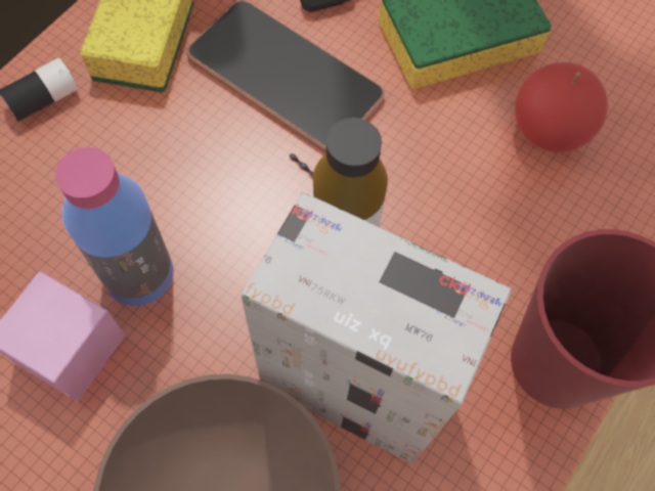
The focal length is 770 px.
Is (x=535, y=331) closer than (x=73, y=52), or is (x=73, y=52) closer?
(x=535, y=331)

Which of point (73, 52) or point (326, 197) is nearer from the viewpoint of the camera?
point (326, 197)

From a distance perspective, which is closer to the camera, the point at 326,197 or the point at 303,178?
the point at 326,197

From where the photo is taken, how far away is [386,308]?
337mm

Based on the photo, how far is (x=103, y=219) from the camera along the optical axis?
1.351 feet

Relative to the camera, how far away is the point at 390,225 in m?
0.54

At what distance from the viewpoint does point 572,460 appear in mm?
479

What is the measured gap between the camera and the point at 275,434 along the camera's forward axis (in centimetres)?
46.5

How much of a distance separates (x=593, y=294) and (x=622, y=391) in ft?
0.28

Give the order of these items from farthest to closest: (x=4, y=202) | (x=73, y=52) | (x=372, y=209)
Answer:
(x=73, y=52)
(x=4, y=202)
(x=372, y=209)

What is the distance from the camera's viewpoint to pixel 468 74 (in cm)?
59.8

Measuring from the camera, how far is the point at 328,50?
604 millimetres

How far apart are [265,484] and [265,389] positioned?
63 mm

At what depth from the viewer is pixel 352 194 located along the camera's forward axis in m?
0.43

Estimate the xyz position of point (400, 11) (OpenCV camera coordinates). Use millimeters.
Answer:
(56, -178, 582)

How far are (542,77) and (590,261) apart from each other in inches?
6.07

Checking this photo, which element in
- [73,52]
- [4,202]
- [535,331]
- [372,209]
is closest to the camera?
[535,331]

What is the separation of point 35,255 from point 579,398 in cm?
36.6

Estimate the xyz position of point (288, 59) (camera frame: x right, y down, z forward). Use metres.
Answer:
(-0.030, -0.143, 0.590)

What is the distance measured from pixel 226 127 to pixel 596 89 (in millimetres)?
265

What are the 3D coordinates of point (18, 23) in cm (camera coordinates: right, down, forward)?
(-40.6, -29.3, 100.7)

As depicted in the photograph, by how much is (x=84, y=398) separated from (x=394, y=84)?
1.054 feet

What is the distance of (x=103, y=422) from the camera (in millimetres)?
481
